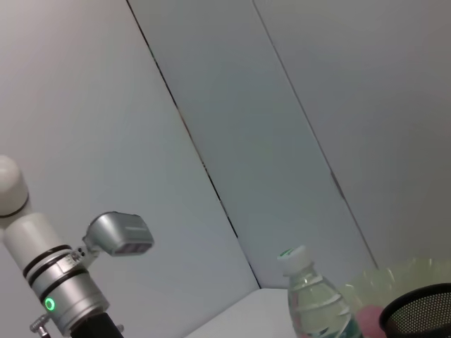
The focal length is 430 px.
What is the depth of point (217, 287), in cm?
97.4
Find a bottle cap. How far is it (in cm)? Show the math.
Pixel: (294, 260)
Opposite edges: (282, 266), (308, 254)
Apparent size = √((308 - 282)² + (266 - 254)²) = 29 px
True size ≈ 2.8 cm
Depth = focal length × true size / apparent size = 430 × 2.8 / 29 = 41.5 cm
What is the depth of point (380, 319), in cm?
36.5
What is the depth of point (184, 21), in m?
0.854
